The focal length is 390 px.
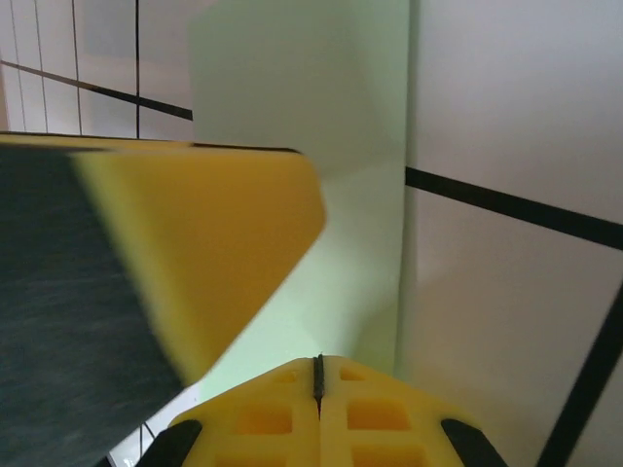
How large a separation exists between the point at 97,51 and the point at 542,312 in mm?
250

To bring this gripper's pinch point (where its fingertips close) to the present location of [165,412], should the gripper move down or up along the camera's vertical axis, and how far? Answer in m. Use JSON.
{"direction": "down", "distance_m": 0.066}

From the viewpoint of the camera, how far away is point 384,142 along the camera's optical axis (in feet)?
0.296

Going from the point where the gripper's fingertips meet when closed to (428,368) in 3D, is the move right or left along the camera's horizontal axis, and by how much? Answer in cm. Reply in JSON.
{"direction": "right", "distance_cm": 2.6}

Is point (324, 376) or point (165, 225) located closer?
point (165, 225)

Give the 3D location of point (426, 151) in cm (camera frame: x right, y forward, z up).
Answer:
(2.5, 8.3, 1.9)

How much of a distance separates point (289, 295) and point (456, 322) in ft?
0.183

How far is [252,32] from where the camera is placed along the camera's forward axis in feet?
0.389

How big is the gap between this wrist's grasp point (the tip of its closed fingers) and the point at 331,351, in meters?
0.021

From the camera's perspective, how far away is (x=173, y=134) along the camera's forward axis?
0.540 feet

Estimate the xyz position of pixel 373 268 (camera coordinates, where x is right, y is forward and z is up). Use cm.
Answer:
(1.6, 9.8, -0.8)

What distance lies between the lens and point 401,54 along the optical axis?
0.084 m

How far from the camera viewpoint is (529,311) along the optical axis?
0.238 feet

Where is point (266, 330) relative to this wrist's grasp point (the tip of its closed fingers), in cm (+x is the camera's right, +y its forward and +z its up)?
(-1.8, 4.3, 0.2)

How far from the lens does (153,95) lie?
17.4cm

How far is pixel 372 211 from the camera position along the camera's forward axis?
0.314ft

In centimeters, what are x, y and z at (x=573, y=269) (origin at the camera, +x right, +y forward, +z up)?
(4.6, 6.6, -0.6)

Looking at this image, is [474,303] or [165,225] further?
[474,303]

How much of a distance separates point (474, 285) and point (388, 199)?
0.089ft

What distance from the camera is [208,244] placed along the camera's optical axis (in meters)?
0.056

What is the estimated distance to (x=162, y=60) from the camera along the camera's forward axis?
163 mm

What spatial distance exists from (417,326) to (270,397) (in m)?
0.039

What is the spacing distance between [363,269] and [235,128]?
0.225 ft

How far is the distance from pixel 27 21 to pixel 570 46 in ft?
1.363
